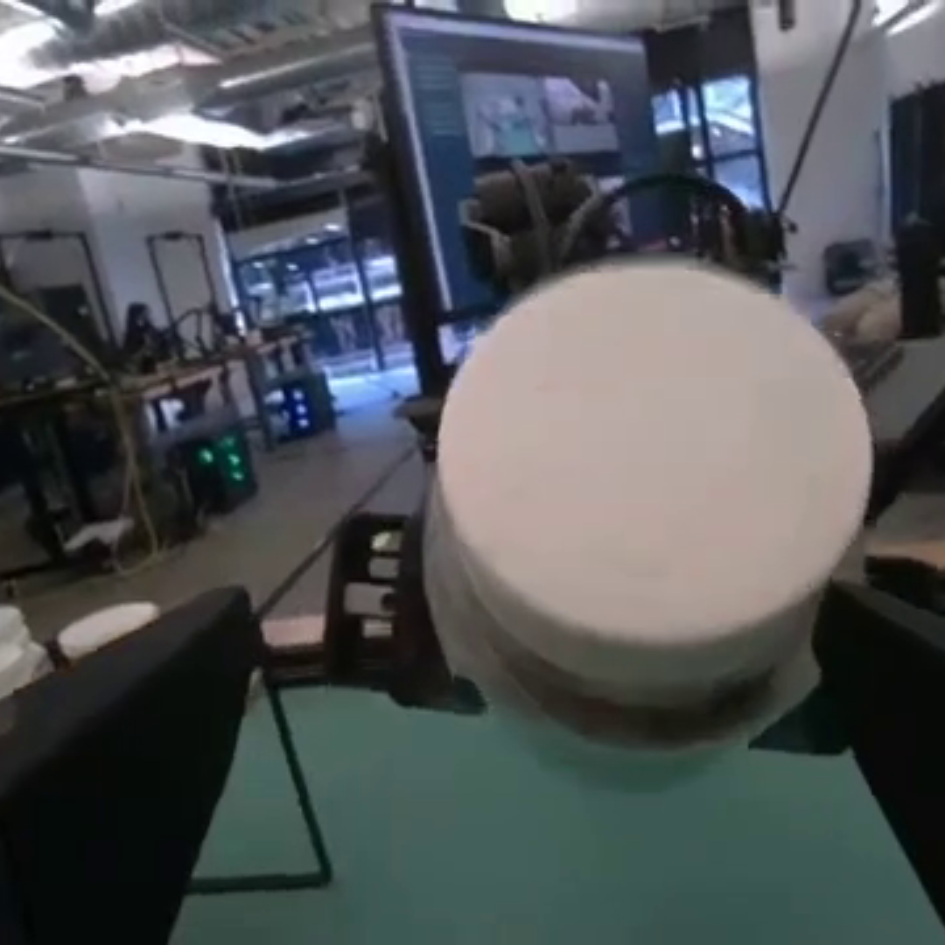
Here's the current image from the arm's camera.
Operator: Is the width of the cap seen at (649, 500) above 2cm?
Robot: yes
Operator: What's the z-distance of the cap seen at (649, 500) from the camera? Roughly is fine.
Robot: 4in
